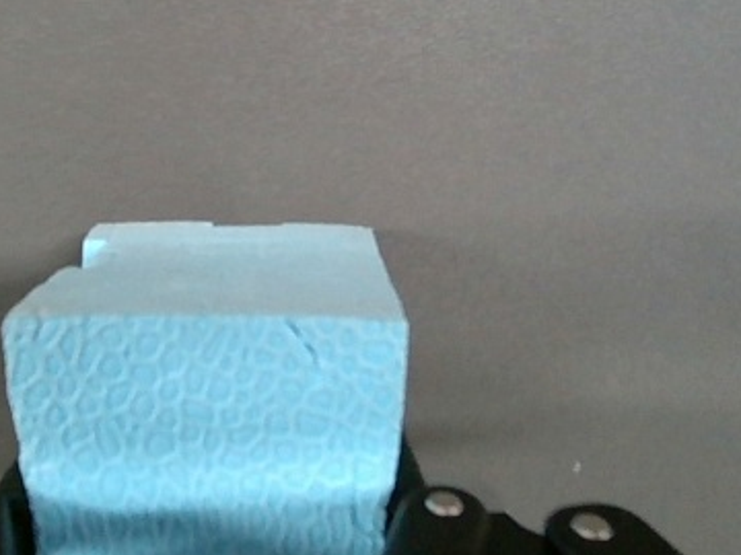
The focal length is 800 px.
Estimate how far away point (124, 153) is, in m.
0.182
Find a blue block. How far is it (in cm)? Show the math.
Location: (206, 377)
Endpoints: (19, 437), (400, 437)
Size in pixels = 400 − 19 = 381 px
True size ≈ 5.8 cm
Depth = focal length × true size ÷ size in pixels = 800 × 5.8 ÷ 381 = 12.2 cm
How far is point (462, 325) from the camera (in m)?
0.192
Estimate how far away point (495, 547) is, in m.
0.108
